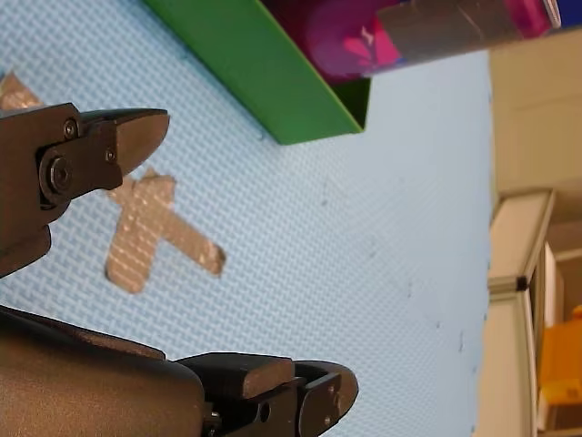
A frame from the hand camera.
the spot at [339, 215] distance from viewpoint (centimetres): 36
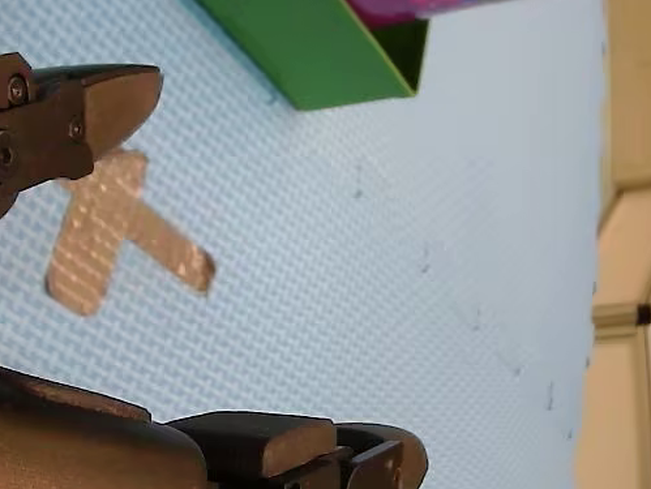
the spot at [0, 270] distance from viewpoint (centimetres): 22
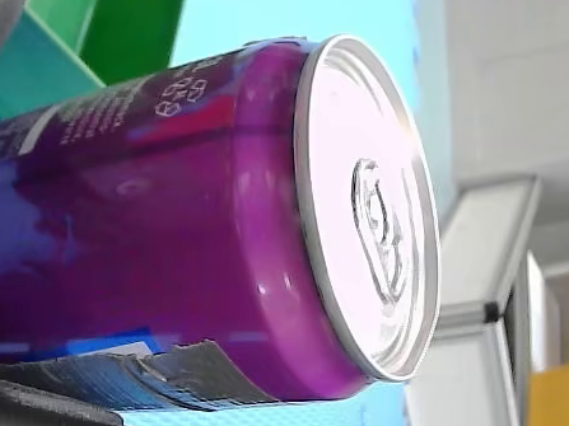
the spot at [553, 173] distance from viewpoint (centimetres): 154
